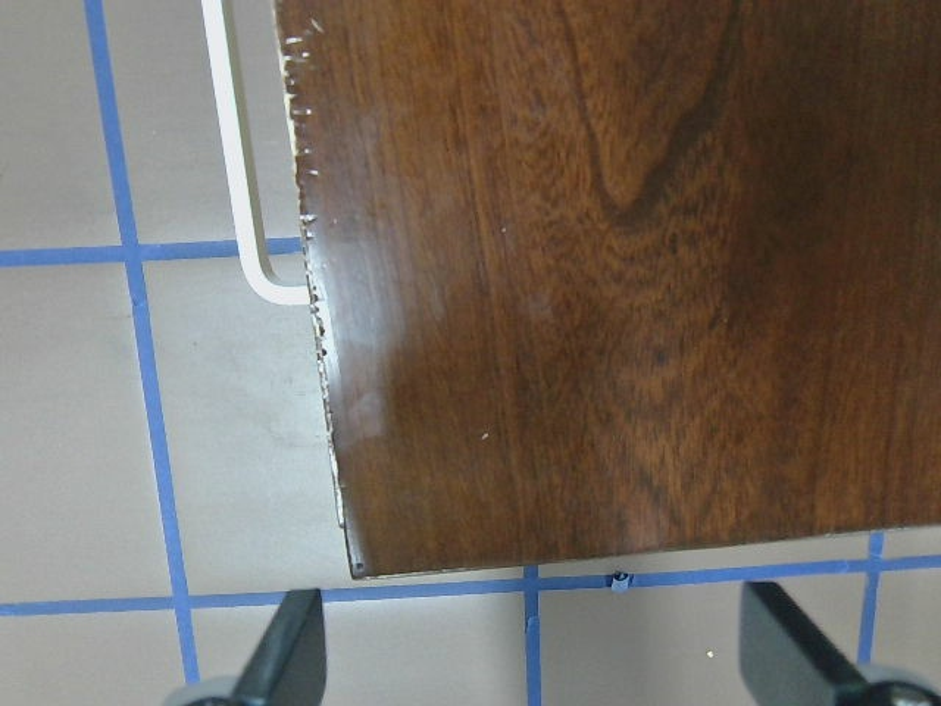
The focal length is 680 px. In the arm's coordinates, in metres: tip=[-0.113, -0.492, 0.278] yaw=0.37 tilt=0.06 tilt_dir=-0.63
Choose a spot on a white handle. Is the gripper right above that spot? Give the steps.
White handle: at (233, 153)
Going straight down, the gripper lands at: (504, 485)
Gap right in the image ≈ -0.102 m
Gap up in the image ≈ 0.120 m
Image right, in the arm's axes = (cos(yaw), sin(yaw)) = (cos(0.37), sin(0.37)) = (0.932, 0.362)
Image up, in the arm's axes = (-sin(yaw), cos(yaw)) = (-0.362, 0.932)
Move = gap right · image right + gap up · image up = -0.102 · (0.932, 0.362) + 0.120 · (-0.362, 0.932) = (-0.139, 0.075) m
New position = tip + move = (-0.113, -0.492) + (-0.139, 0.075) = (-0.252, -0.417) m
Distance to move = √((-0.139)² + 0.075²) = 0.158 m
Lined up (within 0.02 m)? 0.158 ≥ 0.02, so no
